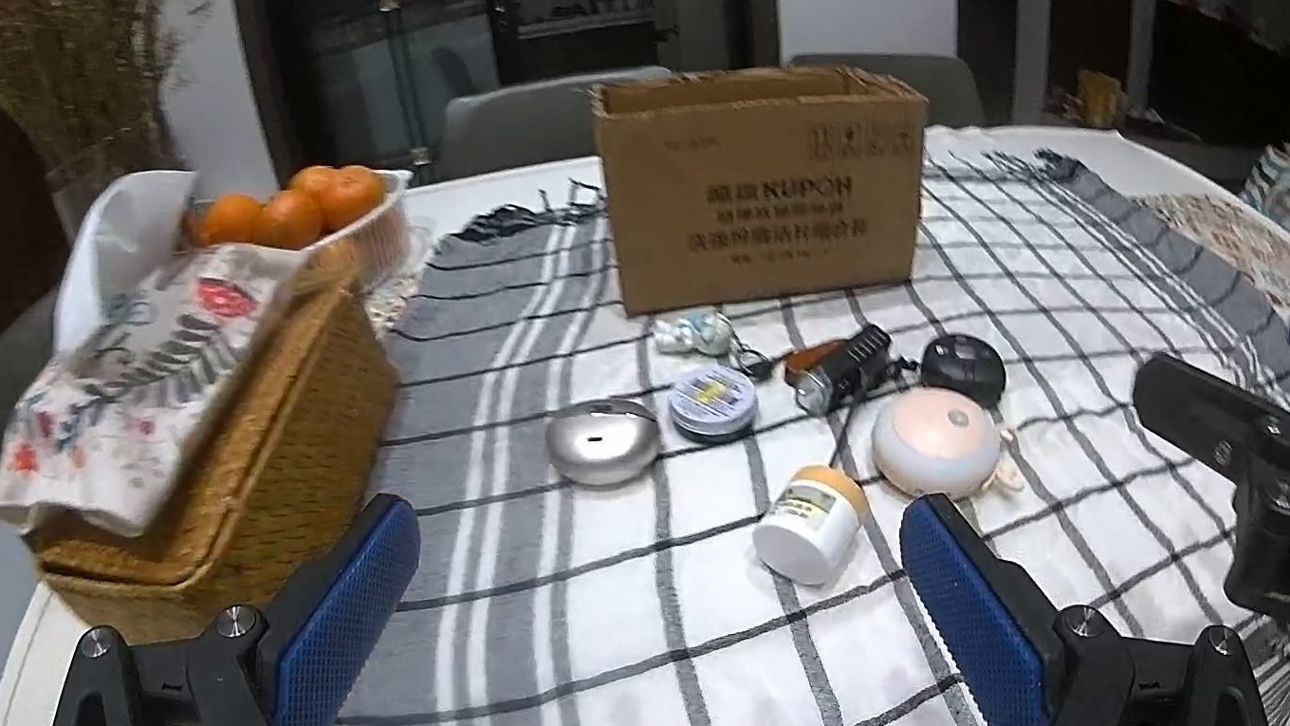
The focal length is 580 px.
Which direction, left or right, would you tug the wicker basket at (221, 448) to get it farther from the middle of the image?
left
For a person standing where the camera is and facing the same way, which hand, left or right, is nearer to the pink round lamp?
right
Suppose a fan blew on the black flashlight from the side that faces the centre of the picture. Which way would it get pushed, left or right?
right
